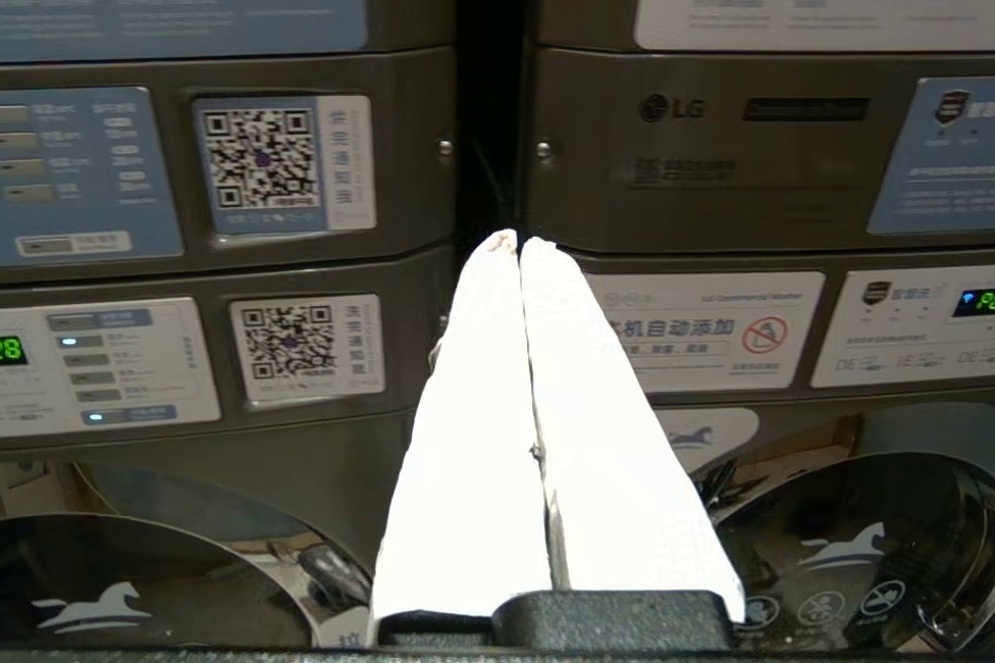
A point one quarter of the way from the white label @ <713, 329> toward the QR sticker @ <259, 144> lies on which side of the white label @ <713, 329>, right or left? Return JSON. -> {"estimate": "left"}
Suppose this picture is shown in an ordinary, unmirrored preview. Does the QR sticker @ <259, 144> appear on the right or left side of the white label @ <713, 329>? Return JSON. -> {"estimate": "left"}
